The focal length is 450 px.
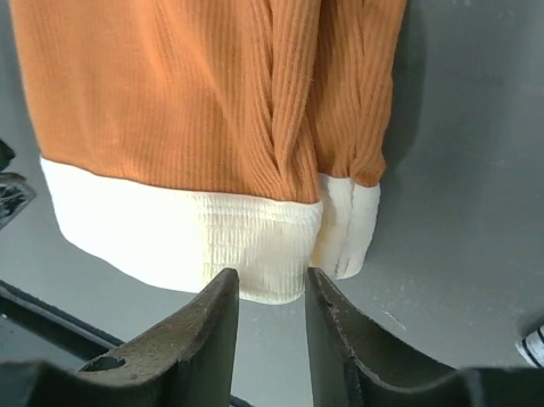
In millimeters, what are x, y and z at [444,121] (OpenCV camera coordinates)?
(48, -23, 124)

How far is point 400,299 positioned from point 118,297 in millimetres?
161

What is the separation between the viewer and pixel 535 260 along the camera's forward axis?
12.8cm

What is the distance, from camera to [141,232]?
161 millimetres

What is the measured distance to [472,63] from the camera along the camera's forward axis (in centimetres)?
11.4

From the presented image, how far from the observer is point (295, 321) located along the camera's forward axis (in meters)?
0.188

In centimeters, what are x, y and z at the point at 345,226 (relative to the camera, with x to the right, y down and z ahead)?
(2.3, 0.7, 14.1)

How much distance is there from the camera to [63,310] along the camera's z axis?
0.291 meters

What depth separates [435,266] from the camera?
14.5 centimetres

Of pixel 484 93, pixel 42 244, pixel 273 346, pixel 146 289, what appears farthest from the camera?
pixel 42 244

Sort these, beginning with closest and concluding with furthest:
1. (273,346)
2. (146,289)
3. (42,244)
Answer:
1. (273,346)
2. (146,289)
3. (42,244)

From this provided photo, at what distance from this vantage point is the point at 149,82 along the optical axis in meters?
0.149

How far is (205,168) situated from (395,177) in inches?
2.36

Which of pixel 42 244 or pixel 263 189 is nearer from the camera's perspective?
pixel 263 189

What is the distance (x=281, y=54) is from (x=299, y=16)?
0.033 feet

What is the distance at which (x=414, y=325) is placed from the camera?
0.522ft

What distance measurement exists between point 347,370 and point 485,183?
0.082 meters

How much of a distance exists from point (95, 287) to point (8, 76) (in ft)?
0.389

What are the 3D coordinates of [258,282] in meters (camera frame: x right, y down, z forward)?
(-0.004, 0.027, 0.149)

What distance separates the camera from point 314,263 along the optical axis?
5.83 inches

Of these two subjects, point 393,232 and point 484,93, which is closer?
point 484,93

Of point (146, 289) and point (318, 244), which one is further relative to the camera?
point (146, 289)
